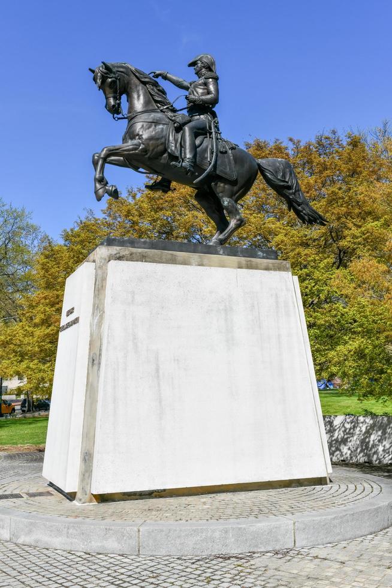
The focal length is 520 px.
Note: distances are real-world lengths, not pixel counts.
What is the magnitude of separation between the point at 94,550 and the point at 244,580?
1677mm

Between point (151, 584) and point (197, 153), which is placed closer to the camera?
point (151, 584)

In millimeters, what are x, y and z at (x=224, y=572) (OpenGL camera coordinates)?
(258, -2513, -4703)

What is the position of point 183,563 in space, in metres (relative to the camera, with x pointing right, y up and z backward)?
(-0.12, -2.58, -4.98)

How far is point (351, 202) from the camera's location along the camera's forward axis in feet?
68.8

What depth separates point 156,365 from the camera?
7.27 m

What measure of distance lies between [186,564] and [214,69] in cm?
808

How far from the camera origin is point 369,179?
22.8m

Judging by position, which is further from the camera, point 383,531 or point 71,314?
point 71,314

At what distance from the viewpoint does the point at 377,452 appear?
13133 mm

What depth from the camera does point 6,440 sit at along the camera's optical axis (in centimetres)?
2084

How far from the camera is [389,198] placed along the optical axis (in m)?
12.9

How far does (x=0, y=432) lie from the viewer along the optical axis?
2473 cm

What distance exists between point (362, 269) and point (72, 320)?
721cm

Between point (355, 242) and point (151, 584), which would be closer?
point (151, 584)

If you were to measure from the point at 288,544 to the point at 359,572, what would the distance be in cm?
93

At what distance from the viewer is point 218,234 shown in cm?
921

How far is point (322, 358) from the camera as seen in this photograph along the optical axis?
1499cm

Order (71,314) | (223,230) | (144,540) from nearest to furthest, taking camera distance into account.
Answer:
(144,540) < (71,314) < (223,230)

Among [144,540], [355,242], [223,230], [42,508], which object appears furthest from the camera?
[355,242]

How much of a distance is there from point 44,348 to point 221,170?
1087cm

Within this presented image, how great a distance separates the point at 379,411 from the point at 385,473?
50.9 feet

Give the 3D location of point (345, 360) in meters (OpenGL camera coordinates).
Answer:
(4.04, -1.81, -14.06)
